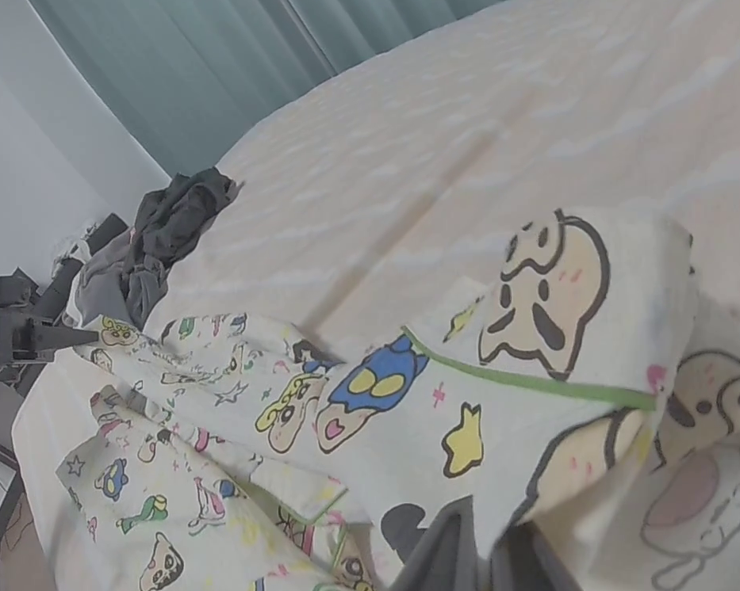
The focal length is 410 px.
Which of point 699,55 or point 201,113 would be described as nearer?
point 699,55

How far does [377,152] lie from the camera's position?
51.1 cm

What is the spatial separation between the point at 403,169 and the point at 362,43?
141.8 centimetres

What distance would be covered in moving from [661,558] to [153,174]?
310.3cm

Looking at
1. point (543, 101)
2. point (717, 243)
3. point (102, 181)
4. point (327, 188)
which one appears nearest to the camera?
point (717, 243)

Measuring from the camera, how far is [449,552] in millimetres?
67

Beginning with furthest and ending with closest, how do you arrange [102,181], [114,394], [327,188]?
[102,181] > [327,188] > [114,394]

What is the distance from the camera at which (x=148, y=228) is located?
2.652 feet

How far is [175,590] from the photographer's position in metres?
0.209

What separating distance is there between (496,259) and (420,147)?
0.815ft

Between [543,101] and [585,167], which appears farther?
[543,101]

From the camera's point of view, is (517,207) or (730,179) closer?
(730,179)

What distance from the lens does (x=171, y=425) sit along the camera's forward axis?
334 millimetres

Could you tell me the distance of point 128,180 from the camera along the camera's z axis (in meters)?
2.538

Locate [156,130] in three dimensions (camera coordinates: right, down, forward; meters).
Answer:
(-1.352, -0.987, 2.384)

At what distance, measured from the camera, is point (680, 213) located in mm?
147

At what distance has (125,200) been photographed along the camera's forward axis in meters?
2.545

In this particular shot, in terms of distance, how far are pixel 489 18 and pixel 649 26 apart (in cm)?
70.8

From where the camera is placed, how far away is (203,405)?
0.851 ft

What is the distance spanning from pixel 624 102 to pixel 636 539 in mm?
250

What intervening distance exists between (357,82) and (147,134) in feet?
6.658

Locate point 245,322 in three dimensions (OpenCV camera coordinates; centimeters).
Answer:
(-9.9, 2.1, 32.8)

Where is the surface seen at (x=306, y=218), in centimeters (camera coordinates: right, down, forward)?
(-7.7, -9.1, 49.3)
